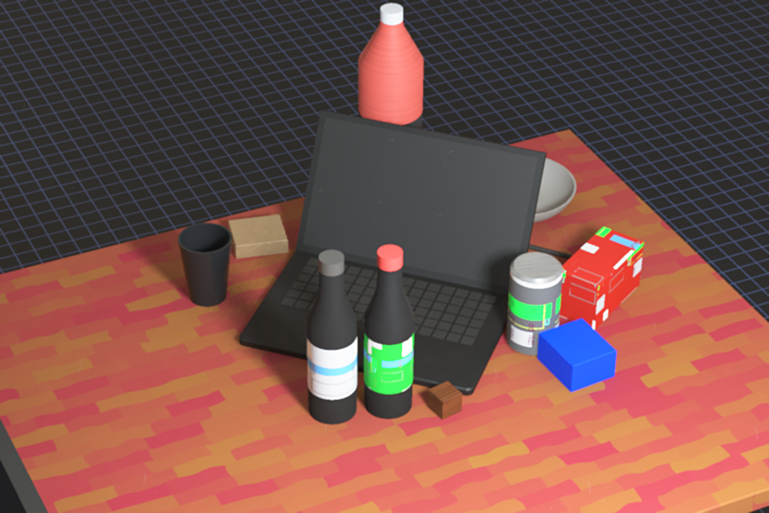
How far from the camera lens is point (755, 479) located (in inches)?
98.02

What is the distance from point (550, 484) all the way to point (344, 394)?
0.898 feet

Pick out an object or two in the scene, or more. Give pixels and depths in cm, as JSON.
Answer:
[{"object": "bottle", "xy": [388, 341], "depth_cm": 250.4}, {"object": "block", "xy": [444, 400], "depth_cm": 255.9}]

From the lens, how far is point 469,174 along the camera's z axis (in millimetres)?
2777

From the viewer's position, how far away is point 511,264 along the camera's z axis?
264.0cm

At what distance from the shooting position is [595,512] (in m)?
2.440

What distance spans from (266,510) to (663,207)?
2.043 meters

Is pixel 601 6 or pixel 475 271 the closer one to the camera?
pixel 475 271

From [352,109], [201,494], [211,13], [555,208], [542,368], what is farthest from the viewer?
[211,13]

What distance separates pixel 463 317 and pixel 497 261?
0.097 metres

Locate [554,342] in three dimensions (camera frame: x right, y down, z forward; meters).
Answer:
(0.215, 0.109, 2.634)

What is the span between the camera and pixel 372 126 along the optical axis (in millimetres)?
2812

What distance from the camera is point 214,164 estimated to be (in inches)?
174.21

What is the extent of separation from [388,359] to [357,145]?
16.01 inches

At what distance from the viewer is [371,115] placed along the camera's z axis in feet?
9.316

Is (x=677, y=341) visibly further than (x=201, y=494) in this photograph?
Yes

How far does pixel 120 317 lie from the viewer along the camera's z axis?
274.0 cm

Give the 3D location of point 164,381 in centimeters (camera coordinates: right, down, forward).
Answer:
(-27.7, 15.8, 263.0)
